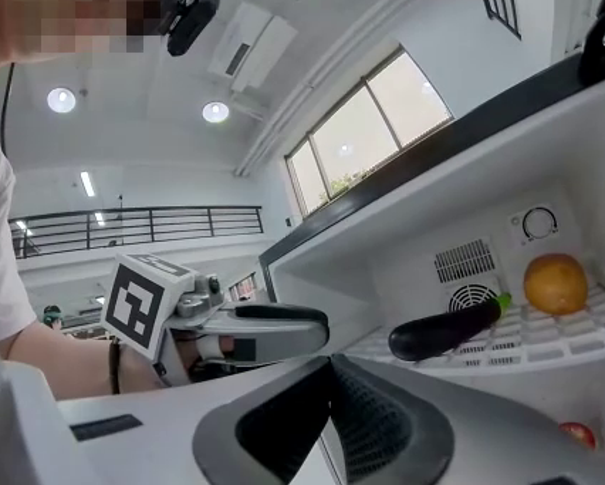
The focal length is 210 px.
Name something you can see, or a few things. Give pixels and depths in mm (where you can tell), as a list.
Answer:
- white wire shelf [558,337]
- orange [556,283]
- dark purple eggplant [445,330]: 170 mm

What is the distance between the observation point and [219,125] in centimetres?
463.6

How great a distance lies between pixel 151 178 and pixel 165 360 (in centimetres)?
532.8

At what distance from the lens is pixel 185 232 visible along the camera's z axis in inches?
169.33

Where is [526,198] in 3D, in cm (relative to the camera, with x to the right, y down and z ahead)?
(28.4, -6.0, 18.7)

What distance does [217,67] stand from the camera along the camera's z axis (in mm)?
3021

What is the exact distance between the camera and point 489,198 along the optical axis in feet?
0.639

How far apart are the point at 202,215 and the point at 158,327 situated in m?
4.984

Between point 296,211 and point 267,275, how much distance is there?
4385 mm

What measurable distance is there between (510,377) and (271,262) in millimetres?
285

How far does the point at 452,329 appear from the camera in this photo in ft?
0.555

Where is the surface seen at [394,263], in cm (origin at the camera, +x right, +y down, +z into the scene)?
(16.3, 3.8, 36.0)

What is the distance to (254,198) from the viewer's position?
214.92 inches

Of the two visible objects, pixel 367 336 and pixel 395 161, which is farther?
pixel 367 336

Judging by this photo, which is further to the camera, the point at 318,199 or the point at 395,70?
the point at 318,199

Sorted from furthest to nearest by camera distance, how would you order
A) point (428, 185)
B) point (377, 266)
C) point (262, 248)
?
point (262, 248) > point (377, 266) > point (428, 185)

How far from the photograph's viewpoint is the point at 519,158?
0.322 ft

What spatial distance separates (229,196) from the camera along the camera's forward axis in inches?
200.26
